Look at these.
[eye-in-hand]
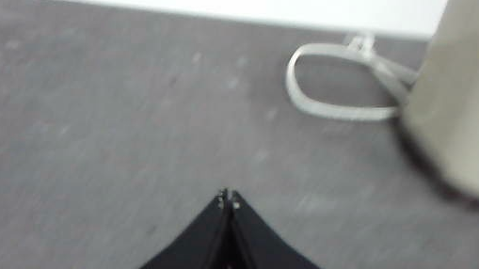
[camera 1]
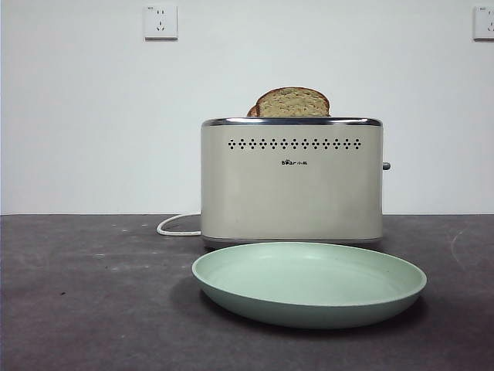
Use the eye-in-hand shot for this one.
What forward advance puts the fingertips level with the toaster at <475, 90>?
22.8 centimetres.
